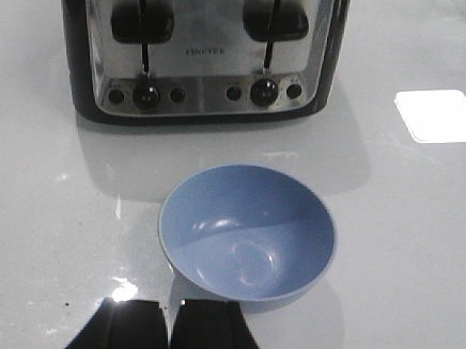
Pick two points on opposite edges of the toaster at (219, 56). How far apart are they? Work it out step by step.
True span: about 24.9 cm
Edges: (67, 56), (337, 56)
Span in pixels = 337 - 67 = 270 px
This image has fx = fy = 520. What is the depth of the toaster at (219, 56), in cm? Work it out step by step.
Distance = focal length * true span / span in pixels = 520 * 24.9 / 270 = 48.0 cm
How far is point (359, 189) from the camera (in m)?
0.491
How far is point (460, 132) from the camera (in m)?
0.540
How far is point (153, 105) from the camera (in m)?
0.509
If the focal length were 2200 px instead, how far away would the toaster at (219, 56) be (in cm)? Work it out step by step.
Distance = focal length * true span / span in pixels = 2200 * 24.9 / 270 = 202.9 cm
